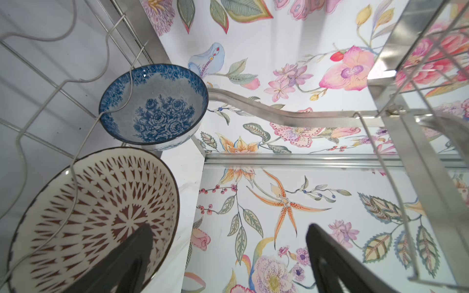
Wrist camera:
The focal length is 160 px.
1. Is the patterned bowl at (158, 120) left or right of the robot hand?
Left
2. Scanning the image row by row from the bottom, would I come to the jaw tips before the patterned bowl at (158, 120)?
Yes
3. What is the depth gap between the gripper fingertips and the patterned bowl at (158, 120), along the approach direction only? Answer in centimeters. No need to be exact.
15 centimeters
